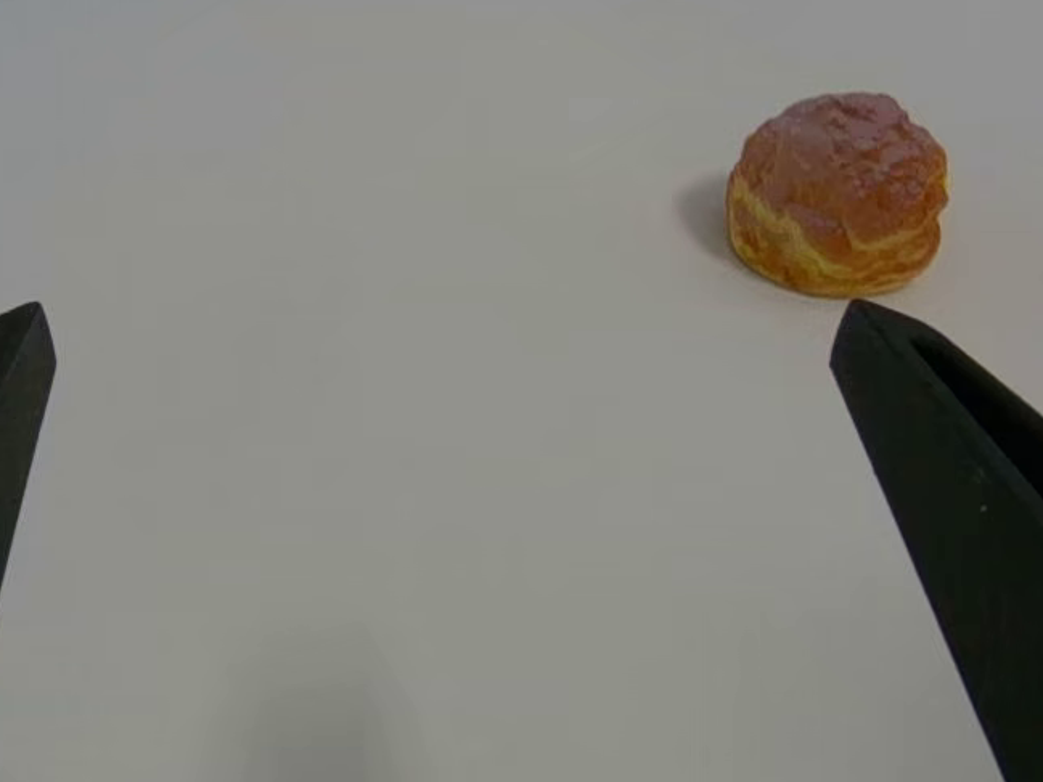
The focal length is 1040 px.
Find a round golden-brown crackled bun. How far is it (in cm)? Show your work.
Position in the image: (838, 185)
Edge pixels: (836, 95), (836, 296)
Size in pixels = 296 − 95 = 201 px
True size ≈ 6.9 cm
Distance from the camera = focal length × true size / size in pixels = 1040 × 6.9 / 201 = 35.7 cm
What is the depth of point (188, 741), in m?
0.241
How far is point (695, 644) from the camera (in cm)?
26.3
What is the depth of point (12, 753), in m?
0.237
